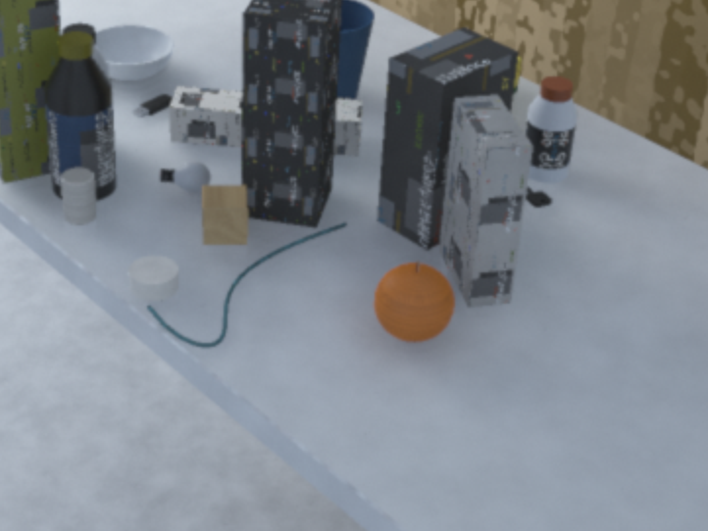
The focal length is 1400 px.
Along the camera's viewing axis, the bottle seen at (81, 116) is 1.23 m out.
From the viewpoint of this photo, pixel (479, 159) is 1.12 m away.
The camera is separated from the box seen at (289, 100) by 1.20 m.
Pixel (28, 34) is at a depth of 1.23 m.
